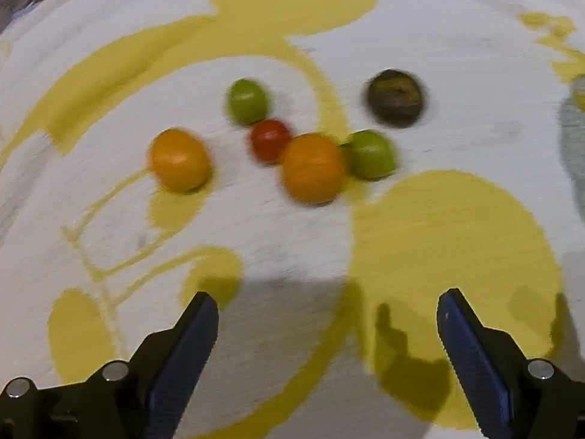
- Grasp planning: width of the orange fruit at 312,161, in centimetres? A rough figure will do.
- It's about 3 centimetres across.
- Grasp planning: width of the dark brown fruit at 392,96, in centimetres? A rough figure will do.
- It's about 4 centimetres across.
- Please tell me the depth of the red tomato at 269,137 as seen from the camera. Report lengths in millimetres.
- The depth is 212 millimetres.
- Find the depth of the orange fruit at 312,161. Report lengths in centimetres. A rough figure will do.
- 20 centimetres or so.
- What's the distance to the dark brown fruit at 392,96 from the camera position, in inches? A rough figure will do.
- 9 inches or so.
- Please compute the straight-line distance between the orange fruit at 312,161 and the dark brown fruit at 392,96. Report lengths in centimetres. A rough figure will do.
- About 7 centimetres.
